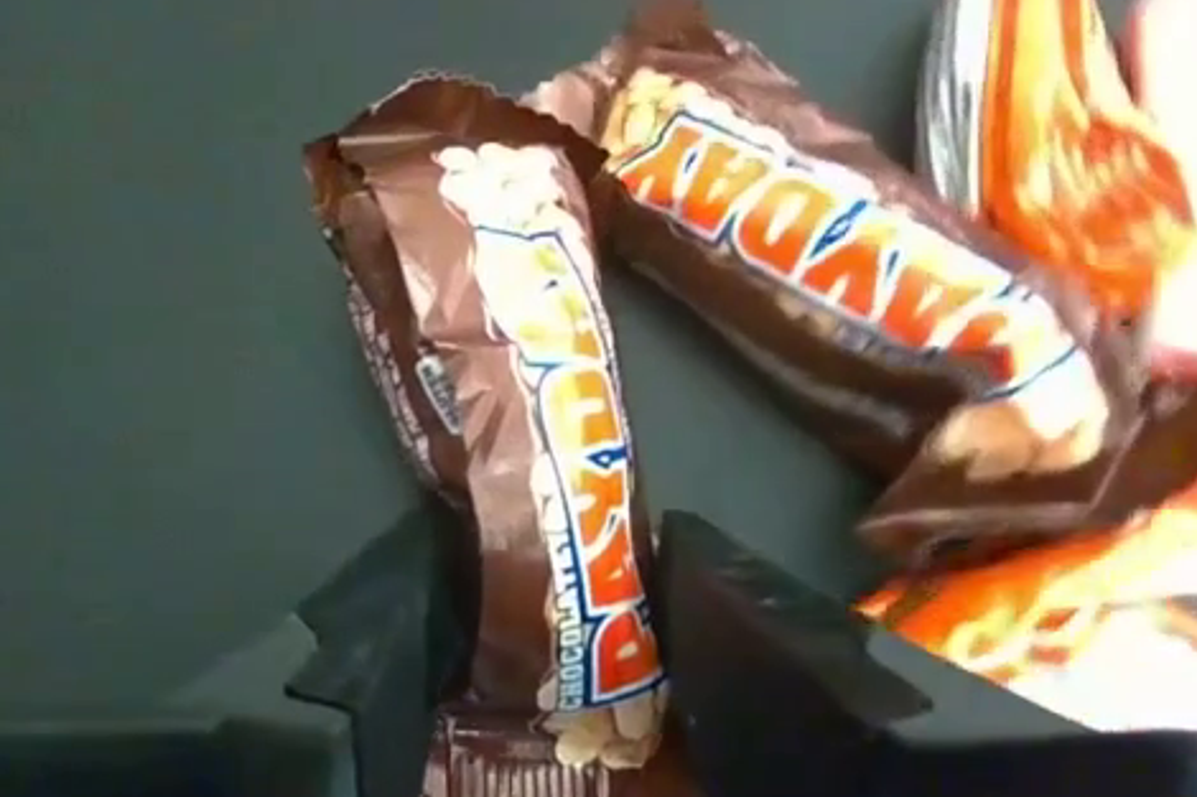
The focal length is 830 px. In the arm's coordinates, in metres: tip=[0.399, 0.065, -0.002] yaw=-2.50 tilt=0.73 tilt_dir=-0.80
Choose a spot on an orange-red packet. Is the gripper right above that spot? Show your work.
Orange-red packet: pixel (1065, 146)
Going straight down, the gripper lands at: (564, 544)
Offset right in the picture ~ 0.065 m
Offset up in the picture ~ 0.045 m
Picture right, in the arm's axes = (cos(yaw), sin(yaw)) = (cos(-2.50), sin(-2.50)) = (-0.801, -0.598)
Picture up, in the arm's axes = (-sin(yaw), cos(yaw)) = (0.598, -0.801)
Move = offset right * picture right + offset up * picture up = 0.065 * (-0.801, -0.598) + 0.045 * (0.598, -0.801) = (-0.025, -0.075) m
New position = tip + move = (0.399, 0.065) + (-0.025, -0.075) = (0.374, -0.010) m
Distance to move = sqrt((-0.025)**2 + (-0.075)**2) = 0.079 m
Lined up (within 0.02 m)? 0.079 >= 0.02, so no
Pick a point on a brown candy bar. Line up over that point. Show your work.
Brown candy bar: pixel (518, 375)
Going straight down, the gripper lands at: (564, 544)
Offset right in the picture ~ -0.004 m
Offset up in the picture ~ 0.014 m
Picture right, in the arm's axes = (cos(yaw), sin(yaw)) = (cos(-2.50), sin(-2.50)) = (-0.801, -0.598)
Picture up, in the arm's axes = (-sin(yaw), cos(yaw)) = (0.598, -0.801)
Move = offset right * picture right + offset up * picture up = -0.004 * (-0.801, -0.598) + 0.014 * (0.598, -0.801) = (0.012, -0.009) m
New position = tip + move = (0.399, 0.065) + (0.012, -0.009) = (0.411, 0.056) m
Distance to move = sqrt(0.012**2 + (-0.009)**2) = 0.015 m
Lined up before moving (within 0.02 m)? 0.015 < 0.02, so yes
